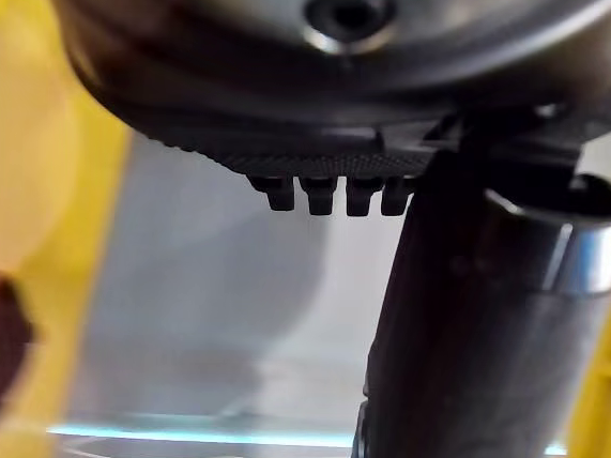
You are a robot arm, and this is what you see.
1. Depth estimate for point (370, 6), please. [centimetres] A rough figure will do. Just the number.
4
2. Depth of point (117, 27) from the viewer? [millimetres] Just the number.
47
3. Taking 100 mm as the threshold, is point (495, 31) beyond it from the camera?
Nope
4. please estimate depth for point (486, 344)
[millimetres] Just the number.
46
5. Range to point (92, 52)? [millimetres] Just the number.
51
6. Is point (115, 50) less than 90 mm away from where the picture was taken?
Yep
